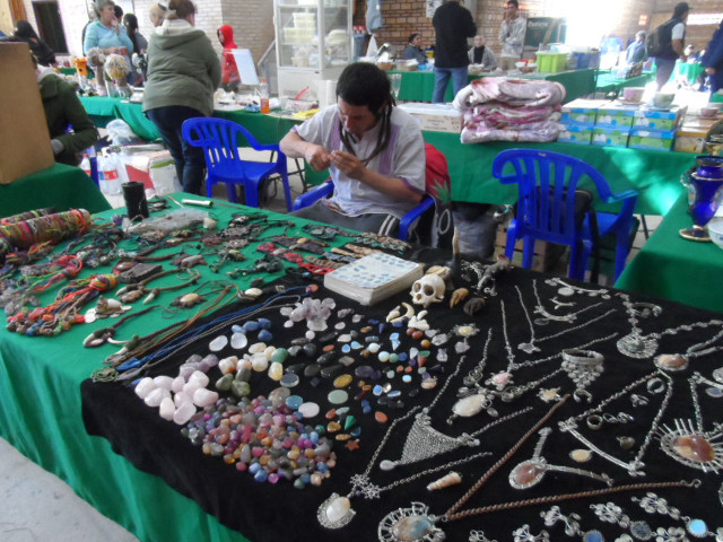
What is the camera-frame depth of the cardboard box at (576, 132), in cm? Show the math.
Edge pixels: (560, 132), (592, 134)
Actual size across the view: about 18.7 cm
Size in pixels = sqrt((592 - 560)^2 + (134 - 132)^2) = 32 px
Focal length: about 500 px
Depth = focal length * actual size / size in pixels = 500 * 18.7 / 32 = 292.2 cm
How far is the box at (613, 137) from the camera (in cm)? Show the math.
Edge pixels: (592, 134), (629, 137)
Actual size across the view: about 21.0 cm
Size in pixels = sqrt((629 - 592)^2 + (137 - 134)^2) = 37 px
Depth = focal length * actual size / size in pixels = 500 * 21.0 / 37 = 283.8 cm
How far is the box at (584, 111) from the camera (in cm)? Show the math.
Edge pixels: (563, 105), (602, 106)
Actual size across the view: about 23.1 cm
Size in pixels = sqrt((602 - 563)^2 + (106 - 105)^2) = 39 px
Depth = focal length * actual size / size in pixels = 500 * 23.1 / 39 = 296.2 cm
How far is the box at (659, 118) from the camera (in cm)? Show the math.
Edge pixels: (634, 118), (683, 118)
Actual size across the view: about 26.4 cm
Size in pixels = 683 - 634 = 49 px
Depth = focal length * actual size / size in pixels = 500 * 26.4 / 49 = 269.4 cm
